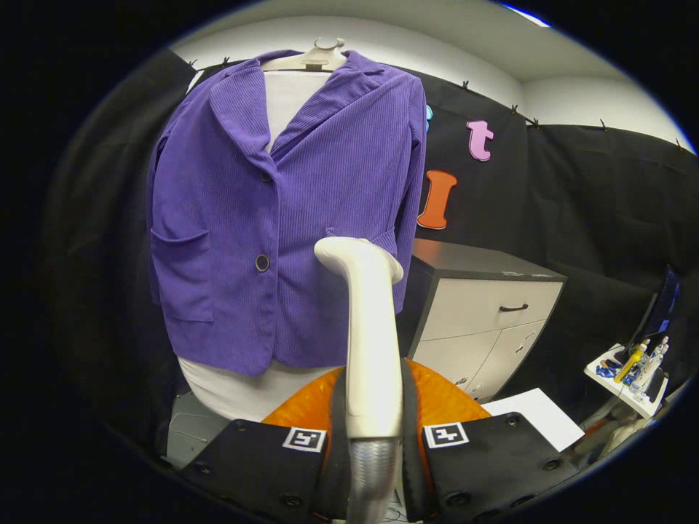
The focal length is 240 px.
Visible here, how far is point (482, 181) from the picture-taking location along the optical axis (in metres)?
1.062

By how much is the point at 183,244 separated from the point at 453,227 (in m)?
1.123

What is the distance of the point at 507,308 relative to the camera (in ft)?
1.700

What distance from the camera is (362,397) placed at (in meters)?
0.090

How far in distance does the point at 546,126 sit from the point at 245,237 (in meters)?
1.902

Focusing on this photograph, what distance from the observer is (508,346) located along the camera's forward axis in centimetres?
62.4

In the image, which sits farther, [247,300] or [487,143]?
[487,143]

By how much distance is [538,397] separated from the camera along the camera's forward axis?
0.579 metres

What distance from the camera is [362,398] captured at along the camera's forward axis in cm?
8.9

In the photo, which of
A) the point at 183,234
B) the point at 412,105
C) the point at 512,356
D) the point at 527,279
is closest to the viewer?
the point at 183,234

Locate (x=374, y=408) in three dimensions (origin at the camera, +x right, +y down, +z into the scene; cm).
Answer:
(0.9, 7.1, 8.3)

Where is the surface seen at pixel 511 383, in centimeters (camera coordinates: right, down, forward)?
(103.6, 91.2, 109.5)

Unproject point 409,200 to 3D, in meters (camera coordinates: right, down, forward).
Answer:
(0.106, -0.128, 0.408)

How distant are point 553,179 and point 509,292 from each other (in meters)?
1.194

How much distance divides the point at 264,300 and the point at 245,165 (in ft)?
0.718

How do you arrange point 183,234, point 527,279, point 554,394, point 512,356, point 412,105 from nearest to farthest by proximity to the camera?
point 183,234, point 412,105, point 527,279, point 512,356, point 554,394

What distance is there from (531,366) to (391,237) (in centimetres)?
145.3

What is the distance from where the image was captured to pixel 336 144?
1.012ft

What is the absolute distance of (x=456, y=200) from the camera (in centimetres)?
106.2

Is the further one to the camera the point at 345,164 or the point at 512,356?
the point at 512,356

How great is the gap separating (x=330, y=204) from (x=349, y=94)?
0.722ft

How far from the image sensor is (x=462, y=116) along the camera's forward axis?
0.940 m

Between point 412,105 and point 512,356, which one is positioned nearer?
point 412,105
